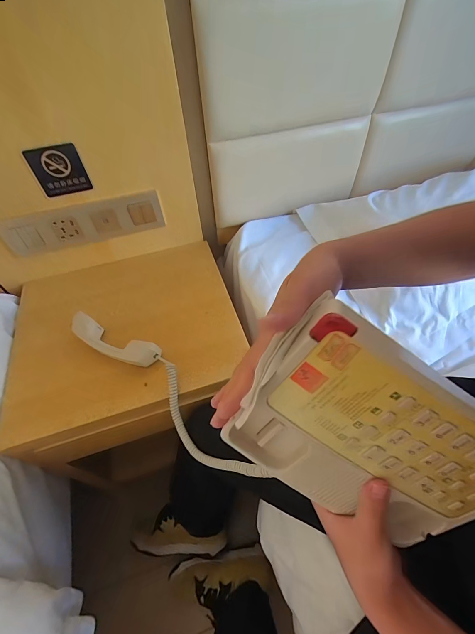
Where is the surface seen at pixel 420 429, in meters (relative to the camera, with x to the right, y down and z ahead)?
(0.135, 0.083, 0.219)

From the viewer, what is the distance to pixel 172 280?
73.7cm

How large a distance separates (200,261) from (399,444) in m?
0.661

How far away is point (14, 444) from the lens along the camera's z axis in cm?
52.1

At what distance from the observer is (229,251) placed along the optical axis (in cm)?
87.1

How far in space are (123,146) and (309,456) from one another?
2.367 feet

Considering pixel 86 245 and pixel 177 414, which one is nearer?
pixel 177 414

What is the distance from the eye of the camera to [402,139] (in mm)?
795

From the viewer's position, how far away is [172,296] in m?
0.710

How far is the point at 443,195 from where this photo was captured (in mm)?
709

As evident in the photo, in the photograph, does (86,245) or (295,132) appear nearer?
(295,132)

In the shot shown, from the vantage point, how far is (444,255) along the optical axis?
318mm

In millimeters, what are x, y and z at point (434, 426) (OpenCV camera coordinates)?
(143, 79, 214)

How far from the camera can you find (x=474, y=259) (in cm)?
32.6

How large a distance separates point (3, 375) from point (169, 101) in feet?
2.119

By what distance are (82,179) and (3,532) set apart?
657 millimetres

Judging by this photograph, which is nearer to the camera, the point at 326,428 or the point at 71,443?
the point at 326,428

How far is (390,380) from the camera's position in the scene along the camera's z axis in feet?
0.682

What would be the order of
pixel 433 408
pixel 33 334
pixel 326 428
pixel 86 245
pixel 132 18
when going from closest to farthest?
pixel 433 408 → pixel 326 428 → pixel 132 18 → pixel 33 334 → pixel 86 245

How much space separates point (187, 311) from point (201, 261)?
183 millimetres

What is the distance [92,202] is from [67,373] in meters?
0.371

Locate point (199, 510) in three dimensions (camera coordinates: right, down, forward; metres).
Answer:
(-0.100, 0.515, 0.785)

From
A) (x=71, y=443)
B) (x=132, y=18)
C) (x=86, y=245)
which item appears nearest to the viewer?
(x=132, y=18)
